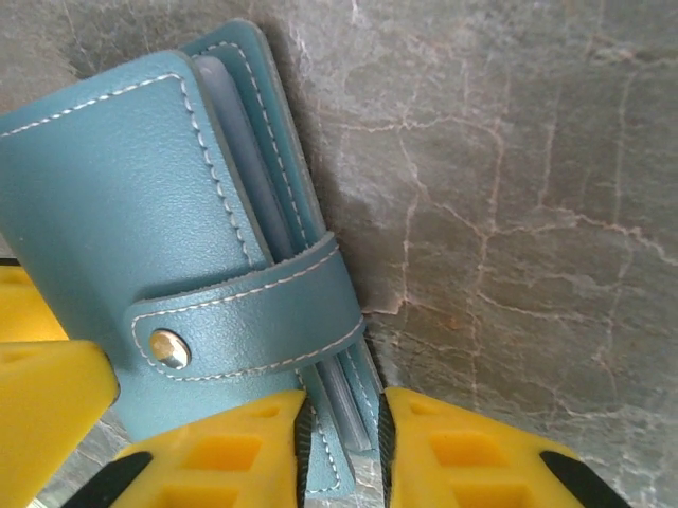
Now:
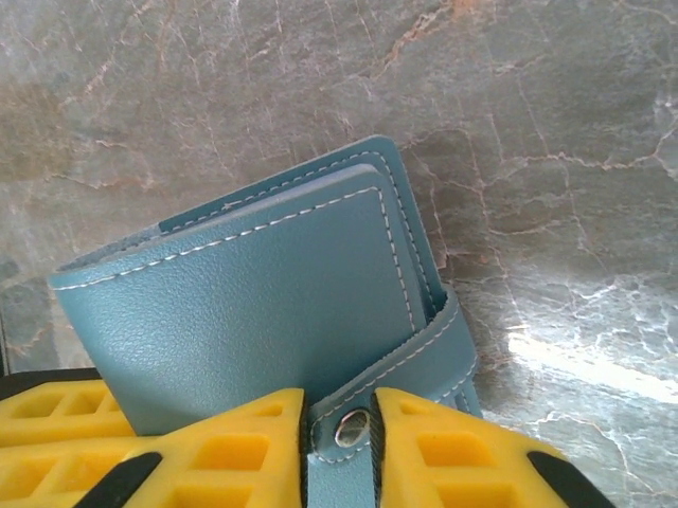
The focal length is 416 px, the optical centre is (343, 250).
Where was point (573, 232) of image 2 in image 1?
[596, 337]
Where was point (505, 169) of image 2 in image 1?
[538, 220]
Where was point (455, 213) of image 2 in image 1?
[435, 252]
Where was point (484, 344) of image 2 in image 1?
hidden
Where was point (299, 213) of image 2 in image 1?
moved
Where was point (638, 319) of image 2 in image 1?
[625, 457]
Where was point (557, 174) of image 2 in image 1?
[614, 255]
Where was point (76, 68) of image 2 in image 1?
out of view
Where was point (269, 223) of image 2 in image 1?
moved
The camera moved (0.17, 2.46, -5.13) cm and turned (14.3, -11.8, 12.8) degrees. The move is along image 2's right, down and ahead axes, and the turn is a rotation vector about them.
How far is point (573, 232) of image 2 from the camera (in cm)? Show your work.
In image 1: (596, 337)
Lens distortion: small
With the camera's turn undone = (596, 337) rotated by (-14.3, 11.8, -12.8) degrees = (791, 393)
Parallax in x = 791 - 573 = 218 px
Pixels from centre = 791 - 343 = 448 px
Depth = (focal length * move right - pixels from centre * move ahead) / parallax = (416 * 0.17 - 448 * (-5.13)) / 218 = (70.72 - (-2298.24)) / 218 = 2368.96 / 218 = 10.9 cm
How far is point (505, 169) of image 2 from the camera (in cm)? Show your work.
In image 1: (538, 220)
Lens distortion: small
With the camera's turn undone = (538, 220) rotated by (-14.3, 11.8, -12.8) degrees = (654, 268)
Parallax in x = 654 - 505 = 149 px
Pixels from centre = 654 - 343 = 311 px
Depth = (focal length * move right - pixels from centre * move ahead) / parallax = (416 * 0.17 - 311 * (-5.13)) / 149 = (70.72 - (-1595.43)) / 149 = 1666.15 / 149 = 11.2 cm
